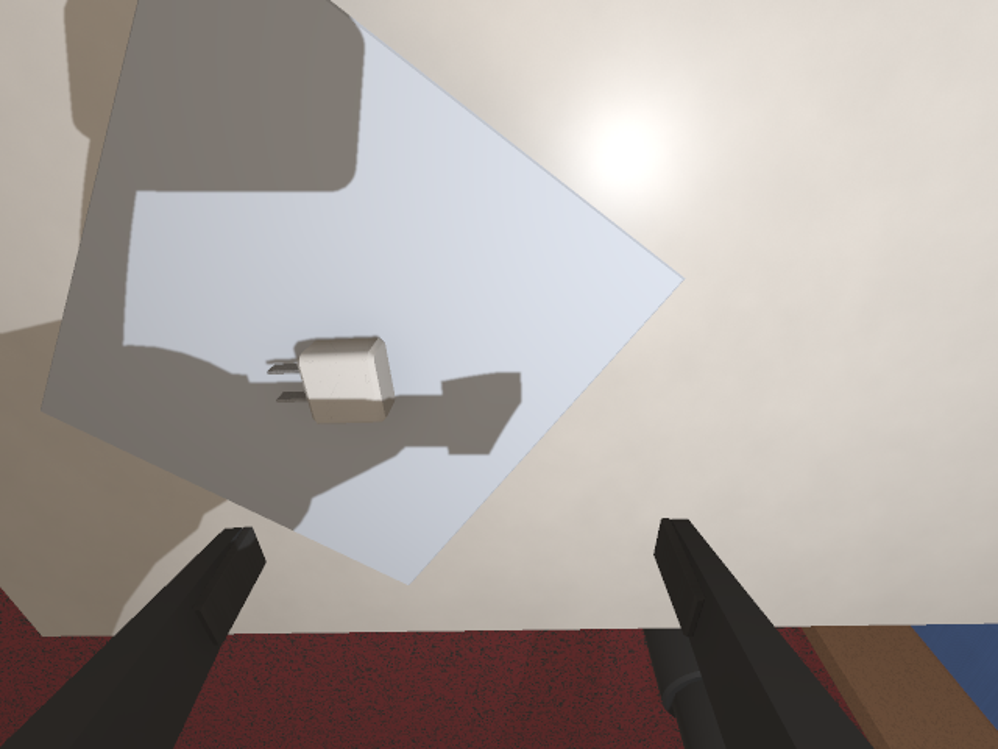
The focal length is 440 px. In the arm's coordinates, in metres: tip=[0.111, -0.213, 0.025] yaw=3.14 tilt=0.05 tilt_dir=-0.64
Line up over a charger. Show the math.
Charger: at (342, 381)
Going straight down, the gripper lands at: (485, 357)
Error right in the image ≈ -0.052 m
Error up in the image ≈ -0.001 m
Image right, in the arm's axes = (cos(yaw), sin(yaw)) = (cos(3.14), sin(3.14)) = (-1.000, 0.002)
Image up, in the arm's axes = (-sin(yaw), cos(yaw)) = (-0.002, -1.000)
Move = error right * image right + error up * image up = -0.052 * (-1.000, 0.002) + (-0.001) * (-0.002, -1.000) = (0.052, 0.001) m
Goal = tip + move = (0.111, -0.213) + (0.052, 0.001) = (0.163, -0.212) m
Distance to move = sqrt(0.052^2 + 0.001^2) = 0.052 m
Lined up already (within 0.02 m)? 0.052 >= 0.02, so no
